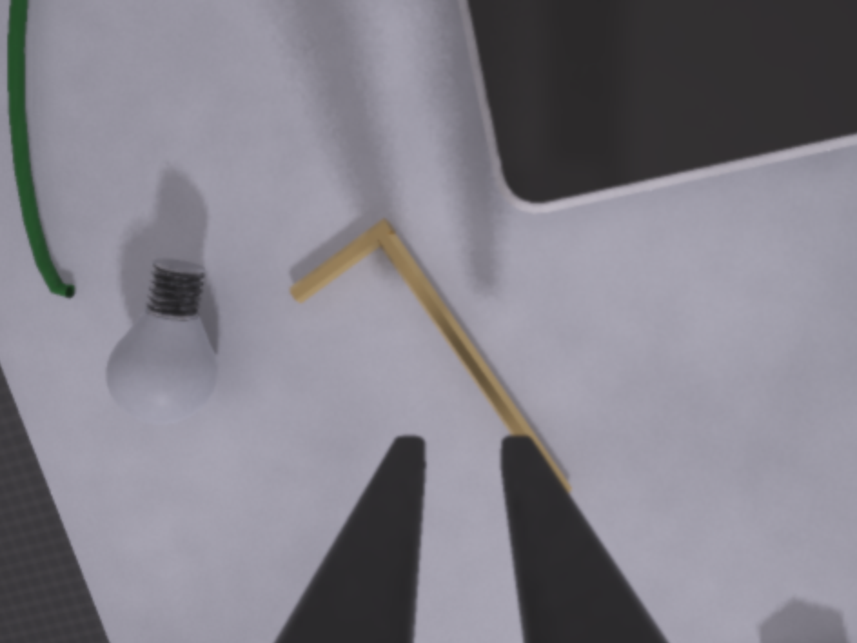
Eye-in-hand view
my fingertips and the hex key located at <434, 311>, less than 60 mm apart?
Yes
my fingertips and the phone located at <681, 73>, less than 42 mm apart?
No
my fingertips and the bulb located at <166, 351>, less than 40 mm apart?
No
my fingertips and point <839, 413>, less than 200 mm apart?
Yes
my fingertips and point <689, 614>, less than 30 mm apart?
No
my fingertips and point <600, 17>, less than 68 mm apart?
No
